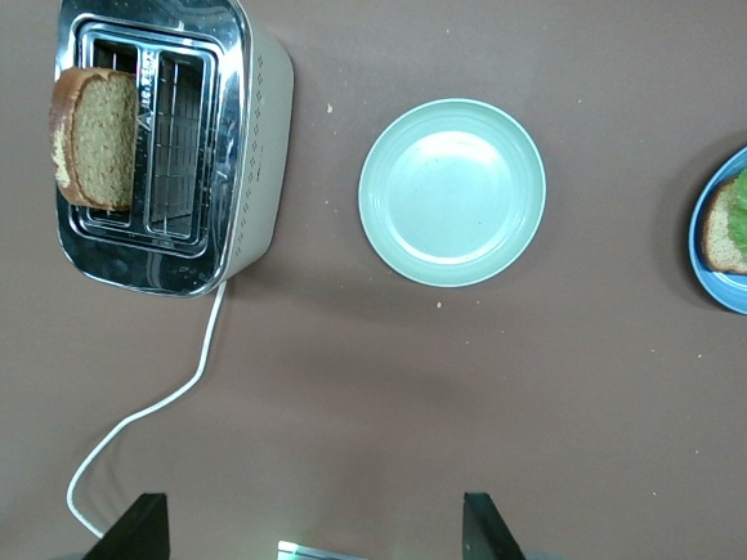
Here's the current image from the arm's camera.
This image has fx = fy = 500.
Q: From the camera's view, if the gripper moved a little rightward, would the space between it and the toaster get smaller or larger?
A: larger
Q: Does the left side of the frame lie nearer to the toaster than the right side does?
A: yes
